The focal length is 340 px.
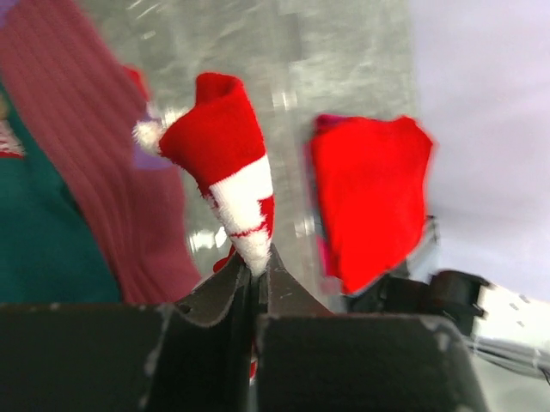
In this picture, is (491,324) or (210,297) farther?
(491,324)

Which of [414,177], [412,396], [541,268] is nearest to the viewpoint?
[412,396]

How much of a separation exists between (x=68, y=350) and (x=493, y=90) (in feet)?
2.506

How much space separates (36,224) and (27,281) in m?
0.030

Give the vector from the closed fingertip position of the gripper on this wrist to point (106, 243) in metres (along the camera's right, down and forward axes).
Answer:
(-0.100, 0.005, 0.063)

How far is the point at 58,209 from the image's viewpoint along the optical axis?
0.183m

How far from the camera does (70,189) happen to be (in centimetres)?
19.1

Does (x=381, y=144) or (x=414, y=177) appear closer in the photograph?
(x=381, y=144)

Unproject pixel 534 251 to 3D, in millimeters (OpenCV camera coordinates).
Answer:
(514, 86, 656)

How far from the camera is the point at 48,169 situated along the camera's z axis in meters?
0.182

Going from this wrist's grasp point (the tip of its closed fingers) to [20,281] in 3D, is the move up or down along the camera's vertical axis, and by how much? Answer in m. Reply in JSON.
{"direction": "down", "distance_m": 0.019}

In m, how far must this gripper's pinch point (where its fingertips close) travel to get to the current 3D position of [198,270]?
0.172

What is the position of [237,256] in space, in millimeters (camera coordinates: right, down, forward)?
(-13, 17, 121)

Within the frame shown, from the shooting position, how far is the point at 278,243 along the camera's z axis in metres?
0.383

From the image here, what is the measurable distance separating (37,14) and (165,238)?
5.97 inches

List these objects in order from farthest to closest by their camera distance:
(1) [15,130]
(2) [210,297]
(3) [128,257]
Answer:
(3) [128,257]
(1) [15,130]
(2) [210,297]

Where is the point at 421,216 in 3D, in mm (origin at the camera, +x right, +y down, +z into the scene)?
(254, 15, 577)

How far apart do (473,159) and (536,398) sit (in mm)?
604

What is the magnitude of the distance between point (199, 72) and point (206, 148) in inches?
9.17

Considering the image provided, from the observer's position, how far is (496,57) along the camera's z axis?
0.604 metres

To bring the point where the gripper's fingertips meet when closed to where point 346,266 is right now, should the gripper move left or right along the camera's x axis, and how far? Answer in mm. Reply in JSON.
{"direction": "right", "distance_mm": 96}

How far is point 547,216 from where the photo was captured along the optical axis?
62.4 centimetres

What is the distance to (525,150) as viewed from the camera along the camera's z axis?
2.019ft

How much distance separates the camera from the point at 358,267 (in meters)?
0.432

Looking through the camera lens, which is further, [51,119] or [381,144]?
[381,144]

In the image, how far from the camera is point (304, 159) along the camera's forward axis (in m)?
0.405

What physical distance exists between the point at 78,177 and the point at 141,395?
192mm
